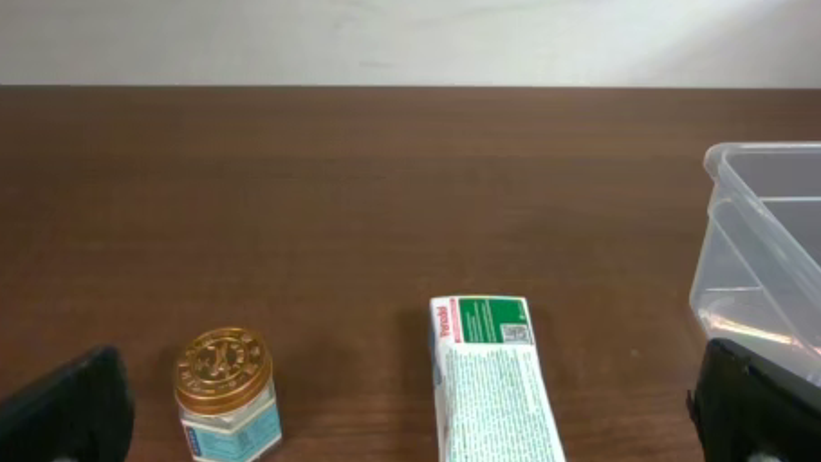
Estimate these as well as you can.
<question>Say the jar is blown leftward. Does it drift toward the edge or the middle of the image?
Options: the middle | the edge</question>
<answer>the edge</answer>
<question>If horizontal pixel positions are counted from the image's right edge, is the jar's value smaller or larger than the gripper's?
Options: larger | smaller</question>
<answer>larger</answer>
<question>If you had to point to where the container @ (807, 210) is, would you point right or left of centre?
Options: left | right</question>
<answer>right</answer>
